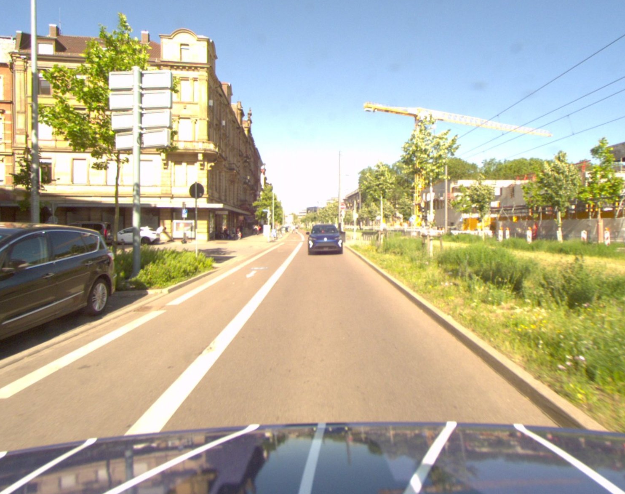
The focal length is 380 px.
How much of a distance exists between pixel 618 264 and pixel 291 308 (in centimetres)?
1454

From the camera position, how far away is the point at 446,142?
42.5 feet

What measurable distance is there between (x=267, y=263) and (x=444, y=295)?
412 inches

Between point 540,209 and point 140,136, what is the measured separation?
4601cm

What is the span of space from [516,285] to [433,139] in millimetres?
6195

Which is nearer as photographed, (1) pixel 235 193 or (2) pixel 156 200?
(2) pixel 156 200

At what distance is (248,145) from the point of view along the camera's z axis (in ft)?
226

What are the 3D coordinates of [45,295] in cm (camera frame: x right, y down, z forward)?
(-383, 68, 566)

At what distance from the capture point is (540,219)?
43905 millimetres

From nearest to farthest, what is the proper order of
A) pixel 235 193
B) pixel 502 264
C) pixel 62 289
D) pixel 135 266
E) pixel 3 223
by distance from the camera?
1. pixel 62 289
2. pixel 135 266
3. pixel 502 264
4. pixel 3 223
5. pixel 235 193

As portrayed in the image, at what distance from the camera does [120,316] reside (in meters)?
7.78

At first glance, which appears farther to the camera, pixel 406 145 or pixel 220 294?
pixel 406 145

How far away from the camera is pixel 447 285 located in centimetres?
906

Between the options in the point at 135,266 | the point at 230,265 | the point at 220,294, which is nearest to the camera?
the point at 220,294

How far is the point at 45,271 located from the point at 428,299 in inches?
262

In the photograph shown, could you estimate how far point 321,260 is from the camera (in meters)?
17.5

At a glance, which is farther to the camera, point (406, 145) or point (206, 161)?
point (206, 161)

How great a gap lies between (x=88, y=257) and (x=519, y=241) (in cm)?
2379

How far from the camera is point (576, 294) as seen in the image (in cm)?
596

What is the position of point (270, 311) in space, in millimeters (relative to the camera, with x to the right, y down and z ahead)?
(-815, 1265, 7677)

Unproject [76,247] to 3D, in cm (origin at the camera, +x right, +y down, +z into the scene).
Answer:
(-402, 0, 669)

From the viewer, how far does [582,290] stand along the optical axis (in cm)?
592

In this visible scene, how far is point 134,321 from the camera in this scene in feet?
24.2
